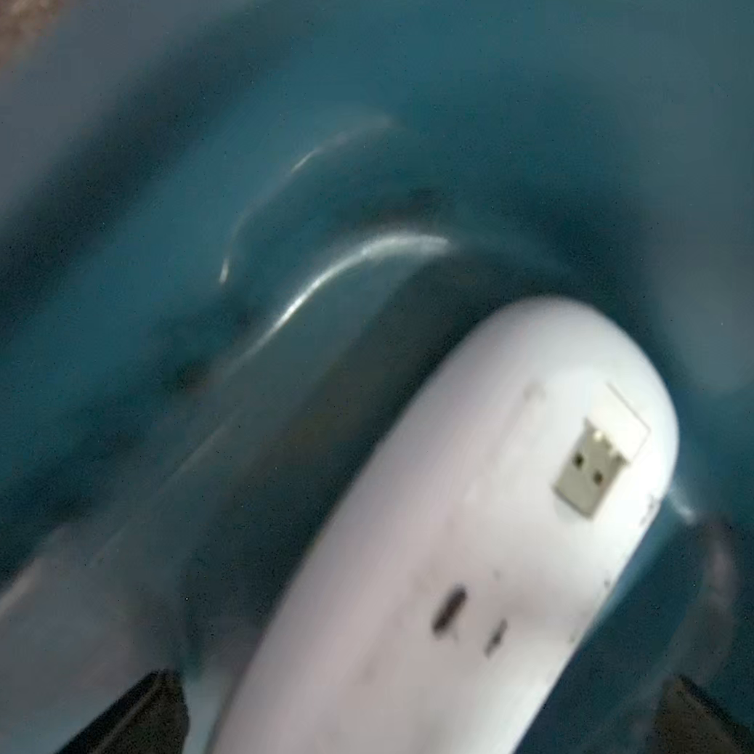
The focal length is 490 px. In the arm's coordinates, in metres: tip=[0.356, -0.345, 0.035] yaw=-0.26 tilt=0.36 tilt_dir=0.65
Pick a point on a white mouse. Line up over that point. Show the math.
White mouse: pixel (476, 543)
Going straight down, the gripper lands at: (414, 698)
Gap right in the picture ≈ 0.009 m
Gap up in the picture ≈ 0.033 m
Picture right, in the arm's axes = (cos(yaw), sin(yaw)) = (cos(-0.26), sin(-0.26)) = (0.966, -0.257)
Picture up, in the arm's axes = (-sin(yaw), cos(yaw)) = (0.257, 0.966)
Move = gap right * picture right + gap up * picture up = 0.009 * (0.966, -0.257) + 0.033 * (0.257, 0.966) = (0.017, 0.030) m
Target = tip + move = (0.356, -0.345) + (0.017, 0.030) = (0.373, -0.315) m
Length of the move = sqrt(0.017^2 + 0.030^2) = 0.034 m
Lined up to begin with (within 0.02 m)? 0.034 >= 0.02, so no
